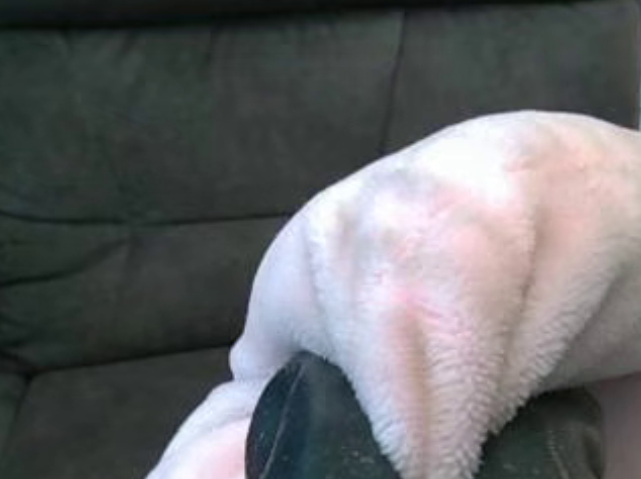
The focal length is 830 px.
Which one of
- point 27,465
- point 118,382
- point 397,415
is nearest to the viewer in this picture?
point 397,415

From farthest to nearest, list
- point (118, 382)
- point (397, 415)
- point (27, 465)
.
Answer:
point (118, 382)
point (27, 465)
point (397, 415)

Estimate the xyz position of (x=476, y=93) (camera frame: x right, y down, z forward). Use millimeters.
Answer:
(158, -147, 846)

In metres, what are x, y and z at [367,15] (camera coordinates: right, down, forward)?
(0.047, -0.221, 0.841)

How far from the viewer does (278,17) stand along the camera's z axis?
825 mm

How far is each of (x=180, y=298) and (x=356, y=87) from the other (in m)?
0.27

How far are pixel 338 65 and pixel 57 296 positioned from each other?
1.183ft

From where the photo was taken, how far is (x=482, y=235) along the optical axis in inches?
2.85

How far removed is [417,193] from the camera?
0.08 metres

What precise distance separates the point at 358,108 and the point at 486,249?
0.77 meters

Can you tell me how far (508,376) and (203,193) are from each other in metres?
0.76

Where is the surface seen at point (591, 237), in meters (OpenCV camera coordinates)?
(0.026, 0.000, 0.077)

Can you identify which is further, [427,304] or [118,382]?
[118,382]

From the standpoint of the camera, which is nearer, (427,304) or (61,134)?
(427,304)

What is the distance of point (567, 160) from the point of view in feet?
0.28

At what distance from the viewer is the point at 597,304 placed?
7.6 centimetres

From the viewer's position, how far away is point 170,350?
2.717ft

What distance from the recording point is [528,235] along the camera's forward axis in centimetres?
7.4

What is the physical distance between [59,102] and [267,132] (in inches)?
7.76

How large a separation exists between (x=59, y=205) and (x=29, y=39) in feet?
0.51

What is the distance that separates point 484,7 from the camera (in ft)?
2.81

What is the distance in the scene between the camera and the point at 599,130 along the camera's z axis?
0.307ft
